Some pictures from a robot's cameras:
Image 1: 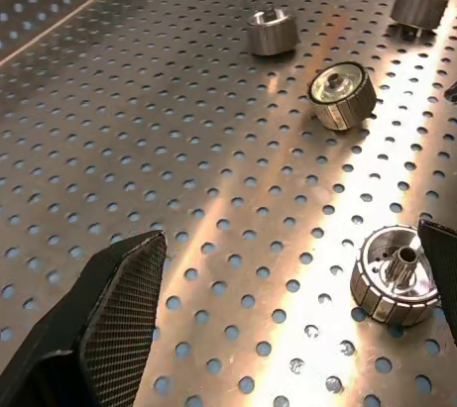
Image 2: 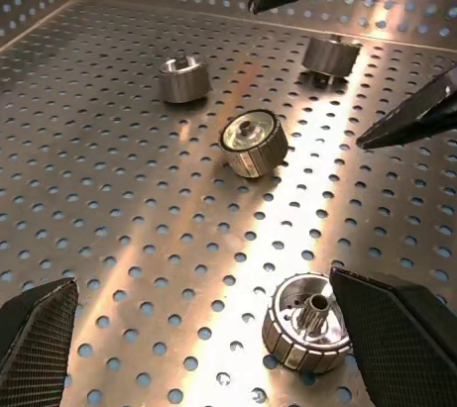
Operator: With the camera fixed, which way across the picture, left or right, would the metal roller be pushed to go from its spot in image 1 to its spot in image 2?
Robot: Left
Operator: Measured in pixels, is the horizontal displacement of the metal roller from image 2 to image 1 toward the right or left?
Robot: Right
